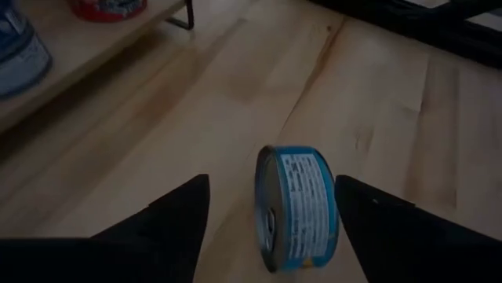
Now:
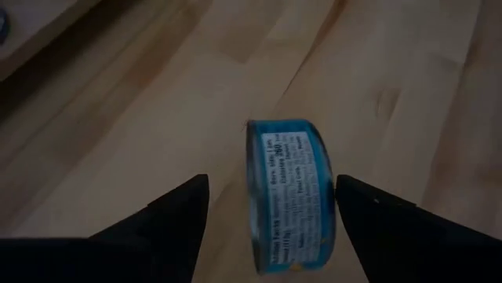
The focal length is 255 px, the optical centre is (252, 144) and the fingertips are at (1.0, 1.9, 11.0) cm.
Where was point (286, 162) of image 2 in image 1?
[301, 175]
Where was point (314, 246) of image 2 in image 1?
[323, 242]
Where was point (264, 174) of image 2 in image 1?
[286, 183]
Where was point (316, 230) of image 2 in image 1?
[325, 229]
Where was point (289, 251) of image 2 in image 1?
[304, 245]
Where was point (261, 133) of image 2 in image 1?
[280, 154]
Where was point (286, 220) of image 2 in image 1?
[303, 219]
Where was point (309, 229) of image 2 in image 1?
[320, 228]
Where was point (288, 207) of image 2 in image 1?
[304, 209]
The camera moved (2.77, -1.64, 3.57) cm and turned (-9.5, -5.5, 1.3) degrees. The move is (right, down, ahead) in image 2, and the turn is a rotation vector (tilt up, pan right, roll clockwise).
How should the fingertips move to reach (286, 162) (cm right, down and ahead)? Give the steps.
In image 1: (301, 175)
Lens distortion: small
Corrected for the turn = (301, 175) rotated by (9.5, 5.5, -1.3) degrees = (327, 131)
Shift in x = 327 − 286 = 41 px
Pixels from centre = 327 − 252 = 75 px
Depth = (focal length × move right − pixels from centre × move ahead) / shift = (255 × 2.77 − 75 × 3.57) / 41 = (706.35 − 267.75) / 41 = 438.6 / 41 = 10.7 cm
Right of the camera = (x − centre x) × depth / focal length = (286 − 252) × 10.7 / 255 = 1.4 cm
Down from the camera = (y − centre y) × depth / focal length = (162 − 144) × 10.7 / 255 = 0.8 cm
From the fingertips = (right, down, depth) − fingertips = (1.4, 0.8, 10.7) − (1.0, 1.9, 11.0) = (0.4, -1.1, -0.3) cm
Is that point where the fingertips would close? maybe
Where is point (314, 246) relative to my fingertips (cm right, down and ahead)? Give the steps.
In image 1: (323, 242)
Lens distortion: small
Corrected for the turn = (323, 242) rotated by (9.5, 5.5, -1.3) degrees = (348, 196)
Shift in y = 196 − 246 = -50 px
Pixels from centre = 196 − 144 = 52 px
Depth = (focal length × move down − pixels from centre × move ahead) / shift = (255 × (-1.64) − 52 × 3.57) / (-50) = (-418.2 − 185.64) / (-50) = -603.84 / (-50) = 12.1 cm
Right of the camera = (x − centre x) × depth / focal length = (314 − 252) × 12.1 / 255 = 2.9 cm
Down from the camera = (y − centre y) × depth / focal length = (246 − 144) × 12.1 / 255 = 4.8 cm
From the fingertips = (right, down, depth) − fingertips = (2.9, 4.8, 12.1) − (1.0, 1.9, 11.0) = (1.9, 2.9, 1.1) cm
Is that point where the fingertips would close? no
